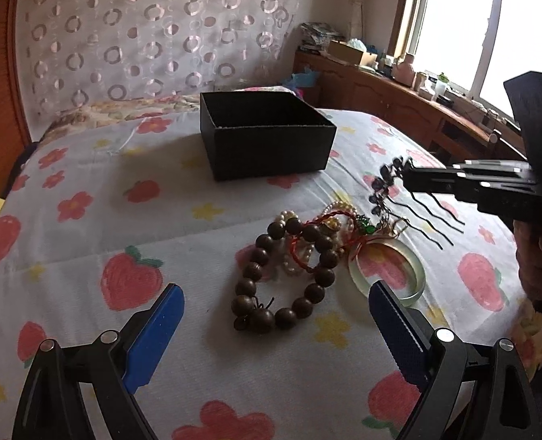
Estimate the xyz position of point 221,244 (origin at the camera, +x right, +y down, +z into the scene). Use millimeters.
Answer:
(-37, 19, 185)

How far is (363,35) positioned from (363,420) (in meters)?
2.44

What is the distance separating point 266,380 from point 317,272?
0.257ft

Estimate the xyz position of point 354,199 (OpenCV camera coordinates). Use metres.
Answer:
(0.087, -0.022, 0.249)

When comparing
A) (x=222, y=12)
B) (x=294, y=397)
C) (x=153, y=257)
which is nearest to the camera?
(x=294, y=397)

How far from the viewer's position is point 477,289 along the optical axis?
0.574 ft

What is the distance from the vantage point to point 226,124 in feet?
1.03

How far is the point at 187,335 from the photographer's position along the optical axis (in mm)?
131

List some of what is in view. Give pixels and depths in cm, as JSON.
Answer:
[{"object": "bed", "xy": [76, 225], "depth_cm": 17.3}]

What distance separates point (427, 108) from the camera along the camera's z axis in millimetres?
1085

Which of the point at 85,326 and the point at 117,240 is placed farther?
the point at 117,240

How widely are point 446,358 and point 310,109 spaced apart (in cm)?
28.8

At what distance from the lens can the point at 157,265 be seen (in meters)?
0.16

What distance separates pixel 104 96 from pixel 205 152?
76.25 inches

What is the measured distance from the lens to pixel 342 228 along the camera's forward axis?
212mm

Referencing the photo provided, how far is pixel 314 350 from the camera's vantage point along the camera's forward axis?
0.439ft

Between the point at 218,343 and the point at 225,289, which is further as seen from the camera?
the point at 225,289

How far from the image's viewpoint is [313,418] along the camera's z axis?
4.02 inches
